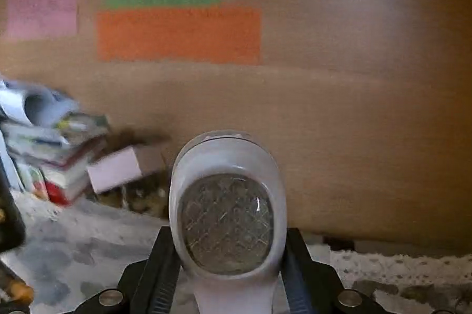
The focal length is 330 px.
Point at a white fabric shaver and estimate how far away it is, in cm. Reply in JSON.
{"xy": [228, 230], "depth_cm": 10.4}
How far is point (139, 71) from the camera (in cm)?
37.6
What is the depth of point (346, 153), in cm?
36.0
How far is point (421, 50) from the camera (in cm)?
28.7
